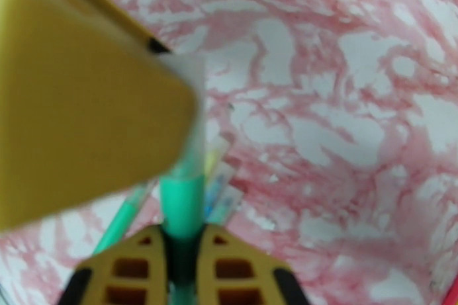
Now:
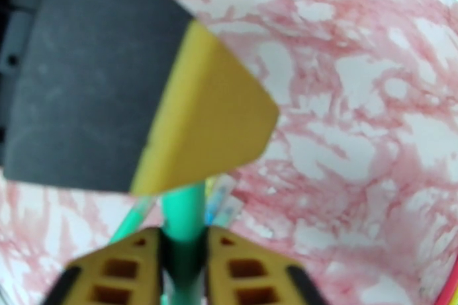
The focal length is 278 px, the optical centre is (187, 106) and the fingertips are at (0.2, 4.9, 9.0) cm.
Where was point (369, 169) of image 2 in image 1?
[378, 154]
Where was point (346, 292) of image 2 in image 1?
[354, 287]
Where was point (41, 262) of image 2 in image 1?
[37, 258]
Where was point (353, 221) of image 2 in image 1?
[361, 211]
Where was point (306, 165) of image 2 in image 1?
[310, 150]
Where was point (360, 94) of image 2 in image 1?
[366, 73]
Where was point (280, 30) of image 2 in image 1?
[278, 7]
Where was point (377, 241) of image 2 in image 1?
[387, 233]
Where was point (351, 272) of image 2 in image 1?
[360, 267]
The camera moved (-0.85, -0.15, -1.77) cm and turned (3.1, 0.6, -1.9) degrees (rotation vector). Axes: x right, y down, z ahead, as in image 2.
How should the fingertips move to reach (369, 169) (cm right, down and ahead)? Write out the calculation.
Match in image 1: (378, 154)
Lens distortion: small
Corrected for the turn = (378, 154) rotated by (-3.1, -0.6, 1.9) degrees = (374, 176)
Disparity in y = 176 - 169 = 7 px, too small to triangulate
Estimated depth ≈ 19.7 cm
Right of the camera ≈ 16.1 cm
Down from the camera ≈ 5.6 cm
From the fingertips = (right, down, depth) - fingertips = (16.1, 5.6, 19.7) - (0.2, 4.9, 9.0) = (15.9, 0.7, 10.7) cm
Between the fingers? no
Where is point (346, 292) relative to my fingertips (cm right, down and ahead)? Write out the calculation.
Match in image 1: (354, 287)
Lens distortion: small
Corrected for the turn = (354, 287) rotated by (-3.1, -0.6, 1.9) degrees = (350, 314)
Disparity in y = 314 - 292 = 22 px
Pixels from centre = 314 - 106 = 208 px
Depth = (focal length × move down - pixels from centre × move ahead) / disparity = (278 × (-0.15) - 208 × (-1.77)) / 22 = (-41.7 - (-368.16)) / 22 = 326.46 / 22 = 14.8 cm
Right of the camera ≈ 12.7 cm
Down from the camera ≈ 14.8 cm
From the fingertips = (right, down, depth) - fingertips = (12.7, 14.8, 14.8) - (0.2, 4.9, 9.0) = (12.5, 9.9, 5.8) cm
Between the fingers? no
